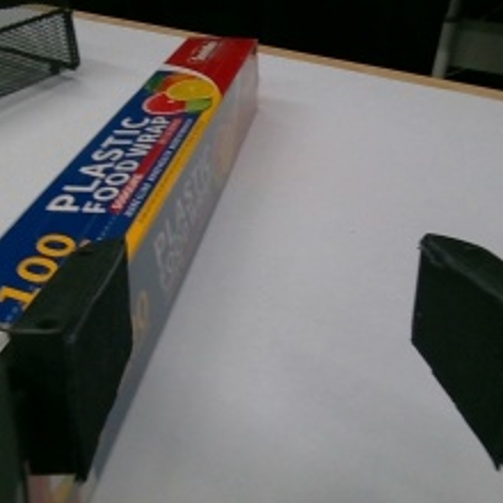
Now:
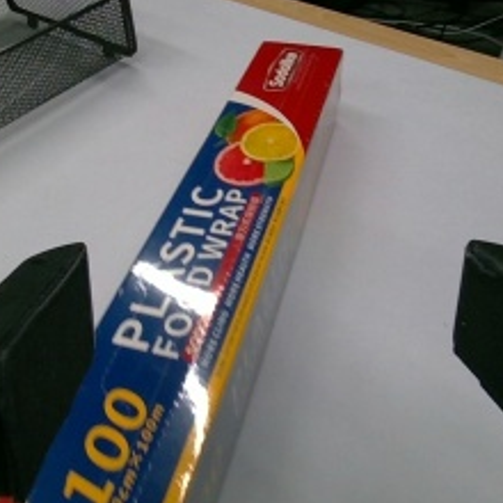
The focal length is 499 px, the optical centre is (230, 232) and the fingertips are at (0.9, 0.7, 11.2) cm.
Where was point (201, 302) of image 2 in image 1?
[126, 180]
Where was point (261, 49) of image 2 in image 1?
[187, 41]
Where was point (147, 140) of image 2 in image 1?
[88, 126]
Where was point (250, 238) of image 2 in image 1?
[171, 142]
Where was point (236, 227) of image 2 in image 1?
[160, 136]
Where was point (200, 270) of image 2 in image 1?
[127, 162]
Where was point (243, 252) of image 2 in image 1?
[165, 150]
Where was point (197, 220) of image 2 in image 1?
[126, 136]
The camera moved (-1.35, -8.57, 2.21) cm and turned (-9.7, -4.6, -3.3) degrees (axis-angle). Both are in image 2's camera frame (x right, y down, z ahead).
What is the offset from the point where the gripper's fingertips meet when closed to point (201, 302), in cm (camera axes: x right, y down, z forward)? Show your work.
In image 1: (126, 180)
Lens distortion: small
Without the rotation = (126, 180) rotated by (9.7, 4.6, 3.3) degrees = (170, 89)
Disparity in y = 89 - 302 = -213 px
Pixels from centre = 89 - 232 = -143 px
Depth = (focal length * move down - pixels from centre * move ahead) / disparity = (499 * (-8.57) - (-143) * 2.21) / (-213) = (-4276.43 - (-316.03)) / (-213) = -3960.4 / (-213) = 18.6 cm
Right of the camera = (x - centre x) * depth / focal length = (201 - 230) * 18.6 / 499 = -1.1 cm
Down from the camera = (y - centre y) * depth / focal length = (302 - 232) * 18.6 / 499 = 2.6 cm
From the fingertips = (right, down, depth) - fingertips = (-1.1, 2.6, 18.6) - (0.9, 0.7, 11.2) = (-2.0, 1.9, 7.4) cm
Between the fingers? no
